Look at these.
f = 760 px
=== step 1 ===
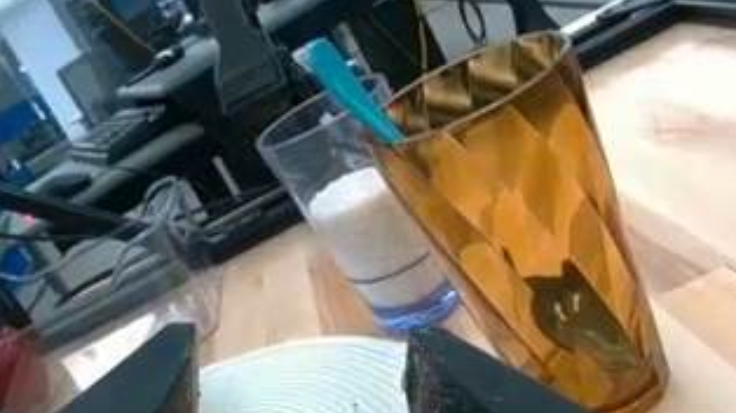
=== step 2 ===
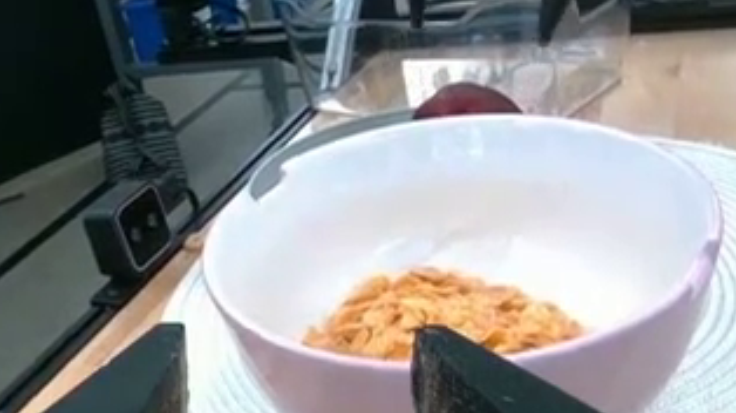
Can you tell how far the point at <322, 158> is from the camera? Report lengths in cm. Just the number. 35.2
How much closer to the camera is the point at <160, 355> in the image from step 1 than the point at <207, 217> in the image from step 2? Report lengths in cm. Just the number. 43.8
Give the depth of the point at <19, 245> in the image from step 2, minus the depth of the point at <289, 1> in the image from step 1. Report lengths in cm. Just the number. 114.6
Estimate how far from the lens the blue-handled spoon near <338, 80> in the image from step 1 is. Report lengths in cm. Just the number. 33.6
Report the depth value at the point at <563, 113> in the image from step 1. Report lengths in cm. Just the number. 29.5
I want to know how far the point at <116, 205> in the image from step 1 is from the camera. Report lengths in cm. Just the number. 126.2
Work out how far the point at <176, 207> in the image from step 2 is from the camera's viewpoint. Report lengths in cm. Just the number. 51.8
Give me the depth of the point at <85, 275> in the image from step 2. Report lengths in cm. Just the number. 233.1
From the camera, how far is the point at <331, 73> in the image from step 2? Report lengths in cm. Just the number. 73.2
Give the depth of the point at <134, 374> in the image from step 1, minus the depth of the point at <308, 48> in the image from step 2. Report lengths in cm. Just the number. -66.8
